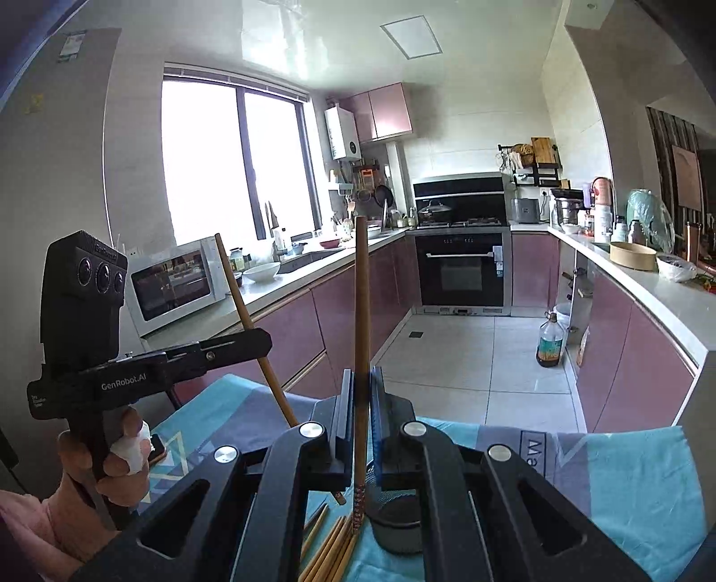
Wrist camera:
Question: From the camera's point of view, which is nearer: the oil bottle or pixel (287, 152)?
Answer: oil bottle

